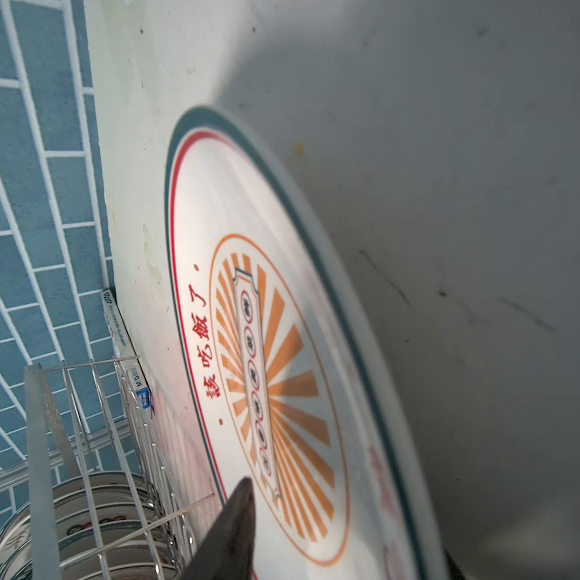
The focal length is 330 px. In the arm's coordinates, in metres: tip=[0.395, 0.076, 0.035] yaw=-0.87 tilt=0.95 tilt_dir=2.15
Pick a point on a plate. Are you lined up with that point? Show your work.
Plate: pixel (298, 406)
Going straight down, the gripper lands at: (335, 477)
Gap right in the picture: about -0.020 m
Gap up in the picture: about 0.013 m
Picture right, in the arm's axes = (cos(yaw), sin(yaw)) = (cos(-0.87), sin(-0.87)) = (0.645, -0.764)
Picture up, in the arm's axes = (-sin(yaw), cos(yaw)) = (0.764, 0.645)
Move = gap right * picture right + gap up * picture up = -0.020 * (0.645, -0.764) + 0.013 * (0.764, 0.645) = (-0.003, 0.024) m
New position = tip + move = (0.395, 0.076) + (-0.003, 0.024) = (0.392, 0.100) m
Length of the move = sqrt((-0.003)^2 + 0.024^2) = 0.024 m
Lined up (within 0.02 m)? 0.024 >= 0.02, so no
